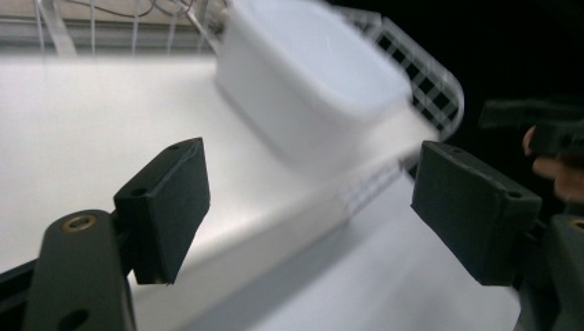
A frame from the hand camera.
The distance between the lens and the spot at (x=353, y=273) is 420 mm.
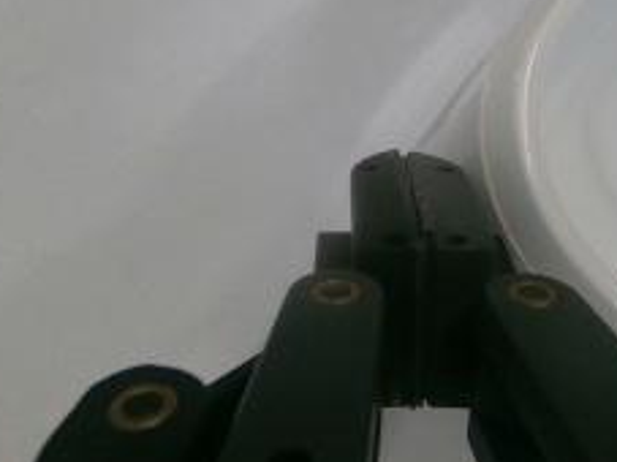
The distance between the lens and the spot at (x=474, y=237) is 84 mm.
